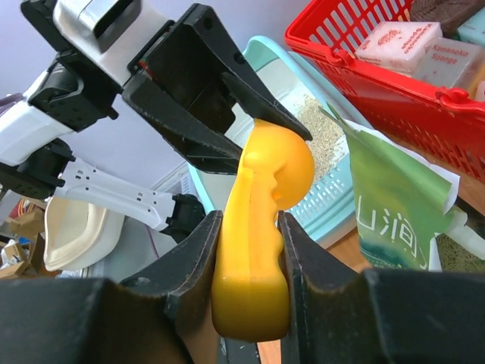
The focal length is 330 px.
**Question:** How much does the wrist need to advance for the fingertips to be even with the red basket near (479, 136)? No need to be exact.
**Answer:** 0.16 m

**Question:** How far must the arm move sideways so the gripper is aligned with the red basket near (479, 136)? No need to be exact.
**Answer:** right: 0.23 m

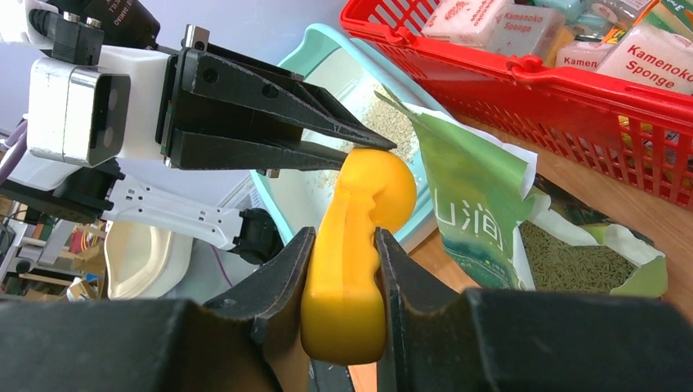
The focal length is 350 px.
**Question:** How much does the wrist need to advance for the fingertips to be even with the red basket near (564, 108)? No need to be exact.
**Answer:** 0.17 m

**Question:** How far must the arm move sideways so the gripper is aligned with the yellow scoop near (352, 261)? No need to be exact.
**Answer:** right: 0.01 m

